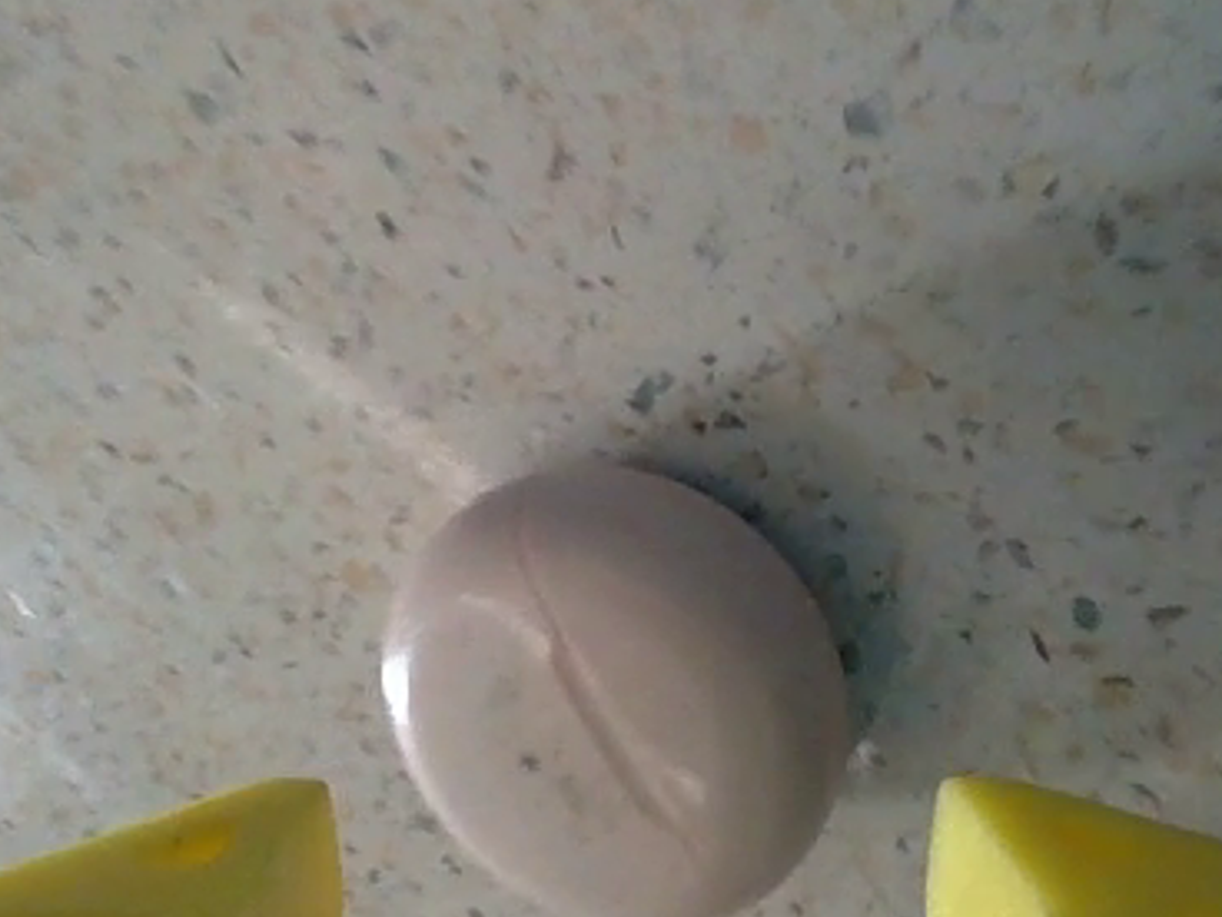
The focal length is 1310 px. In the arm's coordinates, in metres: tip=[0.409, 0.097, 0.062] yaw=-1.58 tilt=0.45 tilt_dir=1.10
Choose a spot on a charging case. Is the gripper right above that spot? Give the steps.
Charging case: pixel (615, 689)
Going straight down, the gripper lands at: (761, 652)
Gap right in the picture ~ -0.013 m
Gap up in the picture ~ -0.005 m
Picture right, in the arm's axes = (cos(yaw), sin(yaw)) = (cos(-1.58), sin(-1.58)) = (-0.009, -1.000)
Picture up, in the arm's axes = (-sin(yaw), cos(yaw)) = (1.000, -0.009)
Move = gap right * picture right + gap up * picture up = -0.013 * (-0.009, -1.000) + (-0.005) * (1.000, -0.009) = (-0.005, 0.013) m
Target = tip + move = (0.409, 0.097) + (-0.005, 0.013) = (0.404, 0.110) m
Length of the move = sqrt((-0.005)**2 + 0.013**2) = 0.014 m
Lined up (within 0.02 m)? 0.014 < 0.02, so yes
